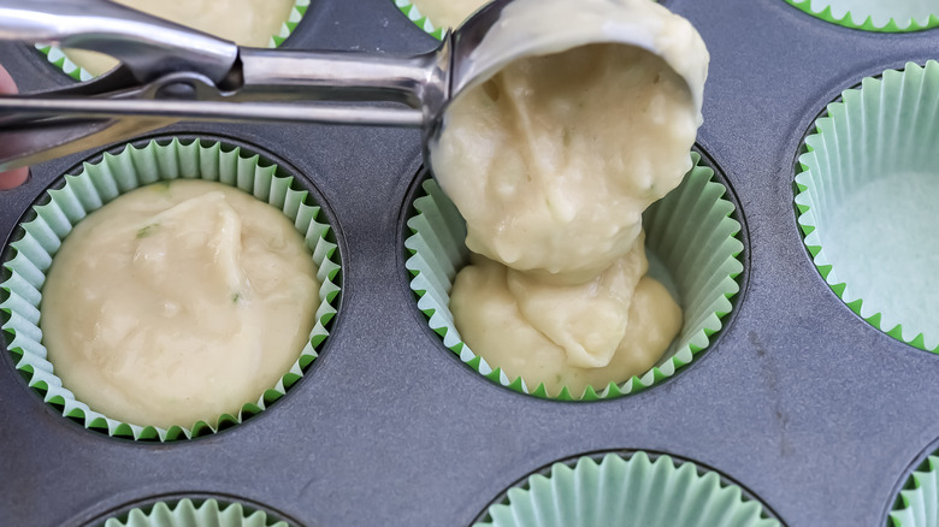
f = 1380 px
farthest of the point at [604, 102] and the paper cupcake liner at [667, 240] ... The paper cupcake liner at [667, 240].
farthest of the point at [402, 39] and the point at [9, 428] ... The point at [402, 39].
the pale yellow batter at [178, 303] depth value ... 28.2 centimetres.
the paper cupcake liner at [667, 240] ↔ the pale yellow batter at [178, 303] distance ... 11.2 centimetres.
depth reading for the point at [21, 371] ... 27.7 centimetres.
